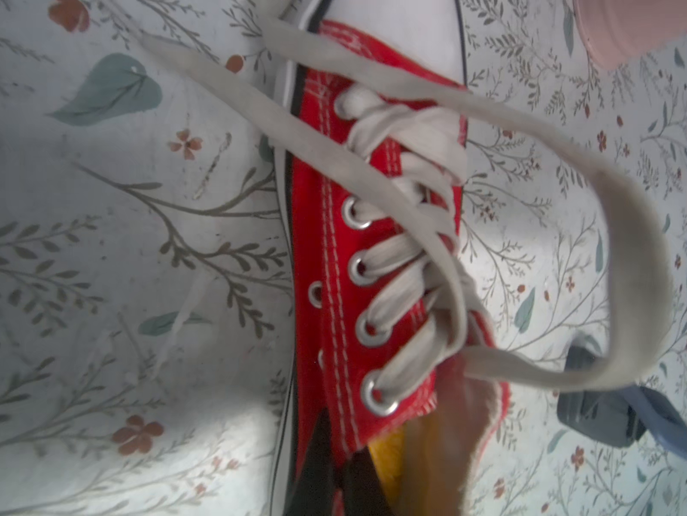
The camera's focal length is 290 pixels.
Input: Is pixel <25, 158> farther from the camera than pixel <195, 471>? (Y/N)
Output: N
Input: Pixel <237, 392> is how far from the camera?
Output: 11.7 centimetres
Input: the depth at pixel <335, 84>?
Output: 10.6 centimetres
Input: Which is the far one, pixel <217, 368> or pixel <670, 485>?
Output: pixel <670, 485>
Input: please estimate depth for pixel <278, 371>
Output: 12.5 centimetres
